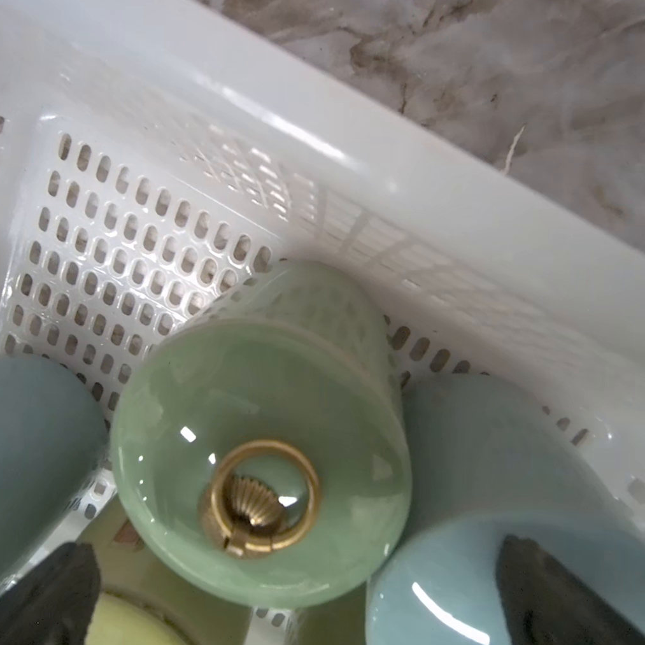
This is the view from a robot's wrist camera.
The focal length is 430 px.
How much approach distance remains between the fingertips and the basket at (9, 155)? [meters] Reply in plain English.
The along-axis distance from the fingertips to the basket at (9, 155) works out to 0.122 meters.
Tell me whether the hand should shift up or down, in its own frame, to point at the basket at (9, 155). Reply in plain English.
To aim directly at the basket at (9, 155), the end effector must shift, in its own frame, up.
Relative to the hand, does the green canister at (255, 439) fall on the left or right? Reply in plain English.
To bring the tool in line with the green canister at (255, 439), nudge it left.
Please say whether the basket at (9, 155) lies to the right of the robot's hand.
No.
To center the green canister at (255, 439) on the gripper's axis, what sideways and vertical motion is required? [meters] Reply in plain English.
To line the gripper up with the green canister at (255, 439) in its own frame, it should move 0.011 meters left and 0.022 meters up.
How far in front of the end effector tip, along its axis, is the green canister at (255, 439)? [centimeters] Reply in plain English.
The forward distance from the fingertips along the gripper's pointing direction to the green canister at (255, 439) is 1.3 centimeters.
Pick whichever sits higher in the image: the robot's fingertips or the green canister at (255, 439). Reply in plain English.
The green canister at (255, 439) is higher in the image.
